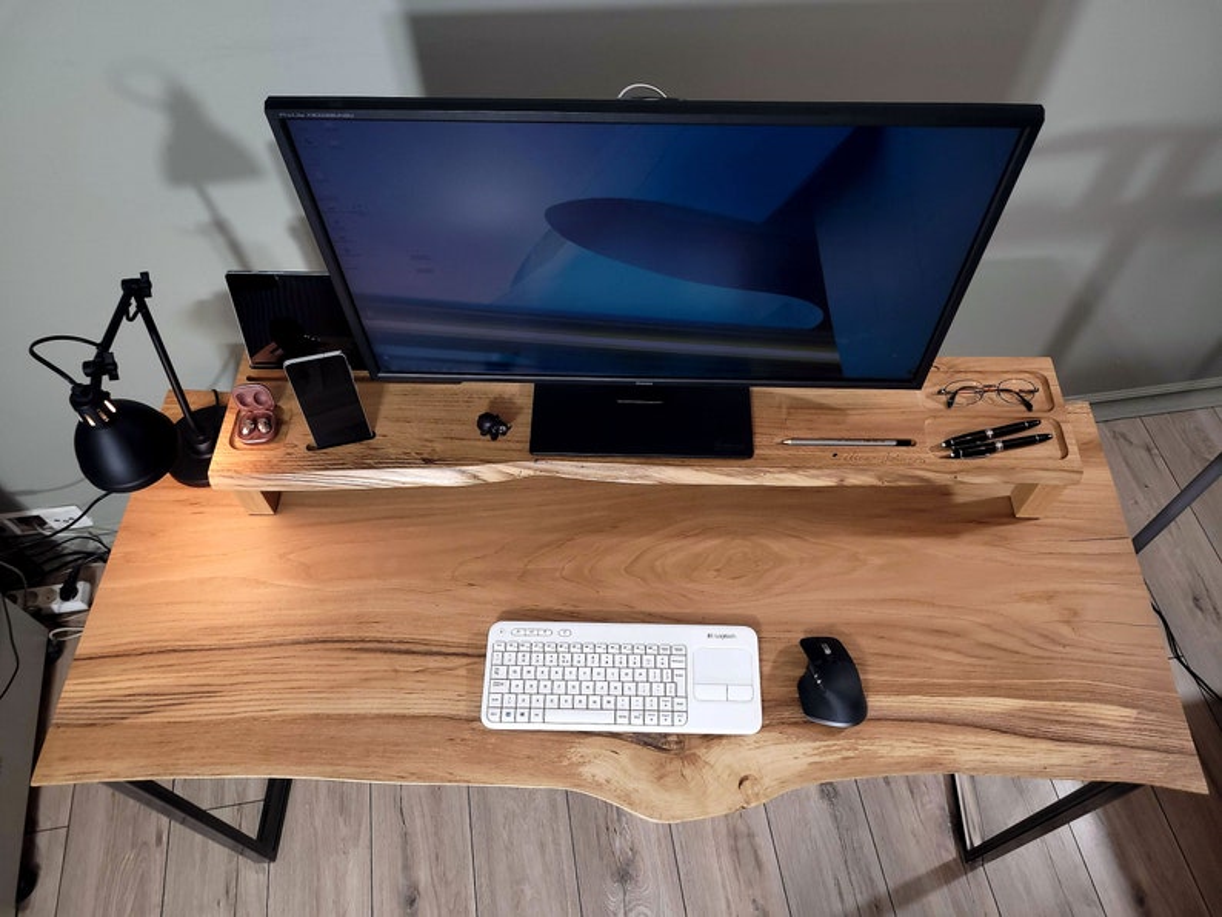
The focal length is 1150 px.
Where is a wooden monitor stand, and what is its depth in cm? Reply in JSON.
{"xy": [782, 413], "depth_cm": 153.0}
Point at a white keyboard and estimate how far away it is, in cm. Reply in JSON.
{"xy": [622, 677], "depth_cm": 150.7}
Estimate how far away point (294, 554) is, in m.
1.616
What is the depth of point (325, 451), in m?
1.503
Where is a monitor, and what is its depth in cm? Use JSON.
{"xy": [648, 245], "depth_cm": 131.0}
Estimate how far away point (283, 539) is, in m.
1.629
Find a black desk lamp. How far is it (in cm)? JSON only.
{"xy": [134, 425], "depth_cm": 137.7}
